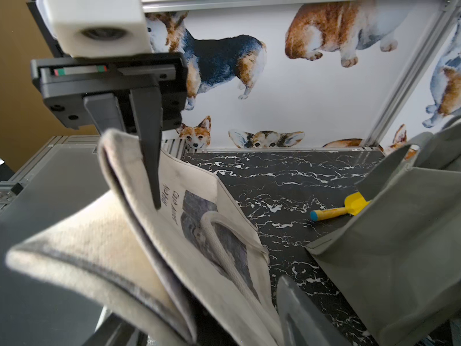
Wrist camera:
How far is the fingertip position from the canvas bag seen at (412, 257)?
(A) 0.345 m (B) 0.103 m (C) 0.633 m (D) 0.188 m
Answer: (A) 0.345 m
